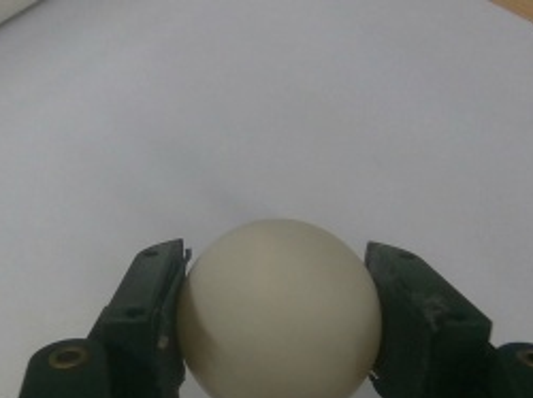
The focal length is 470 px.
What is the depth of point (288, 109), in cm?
23.6
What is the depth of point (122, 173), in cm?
21.8
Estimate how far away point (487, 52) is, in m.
0.256
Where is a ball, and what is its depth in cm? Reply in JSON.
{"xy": [280, 313], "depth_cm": 7.7}
